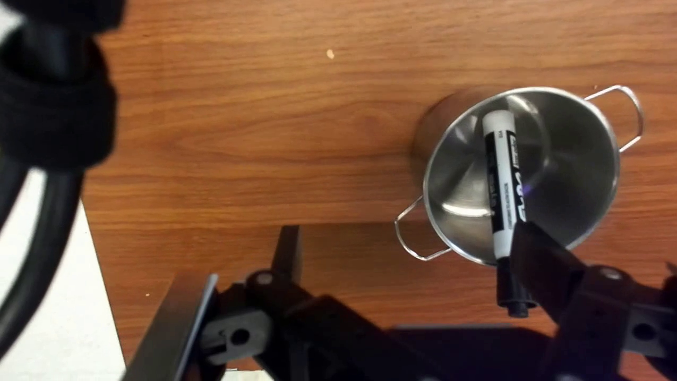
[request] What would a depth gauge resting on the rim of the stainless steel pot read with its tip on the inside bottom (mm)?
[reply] 67
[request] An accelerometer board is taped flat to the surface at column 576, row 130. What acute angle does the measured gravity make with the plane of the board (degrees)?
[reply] 5
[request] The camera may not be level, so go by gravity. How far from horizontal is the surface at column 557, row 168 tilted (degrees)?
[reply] 86
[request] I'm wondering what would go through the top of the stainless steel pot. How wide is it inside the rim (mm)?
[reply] 88
